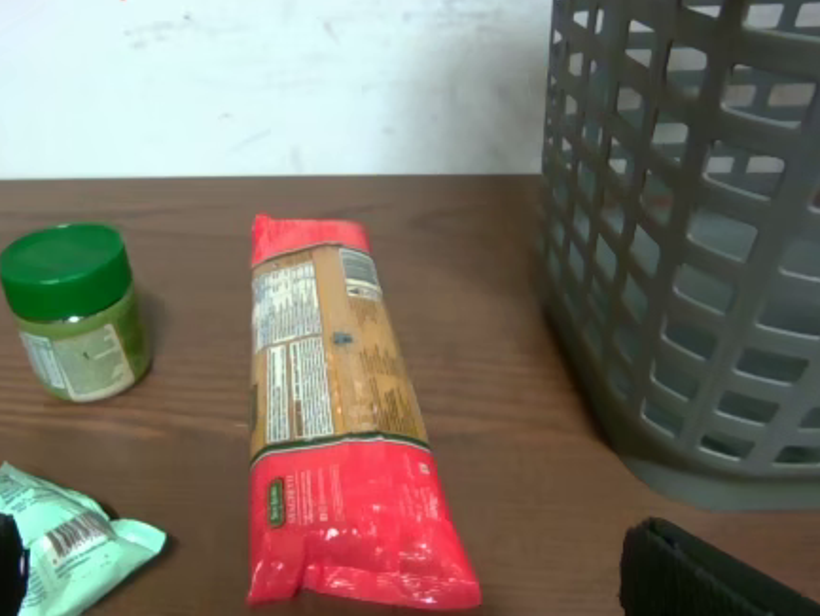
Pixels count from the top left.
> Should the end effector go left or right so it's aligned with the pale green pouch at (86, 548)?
Left.
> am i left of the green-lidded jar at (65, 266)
No.
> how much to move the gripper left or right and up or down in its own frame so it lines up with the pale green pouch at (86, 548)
91 mm left and 109 mm down.
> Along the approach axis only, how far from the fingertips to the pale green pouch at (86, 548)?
107 mm.
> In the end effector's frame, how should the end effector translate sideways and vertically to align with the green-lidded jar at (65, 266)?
132 mm left and 37 mm down.
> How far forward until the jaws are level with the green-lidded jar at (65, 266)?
230 mm.
